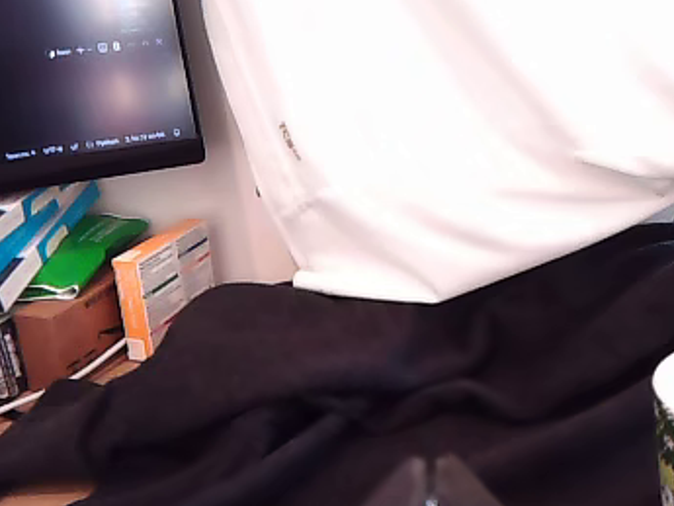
Operator: camera-to-spot at pixel <38, 356> minus camera-to-spot at pixel <549, 96>, in cm?
Robot: 11.8 cm
Operator: What's the straight distance from the spot at pixel <333, 499> over to the spot at pixel <42, 450>, in cm?
Robot: 15.7 cm
Operator: How far off is the spot at pixel <481, 157> from whoever took this picture, in cm?
Robot: 47.3 cm
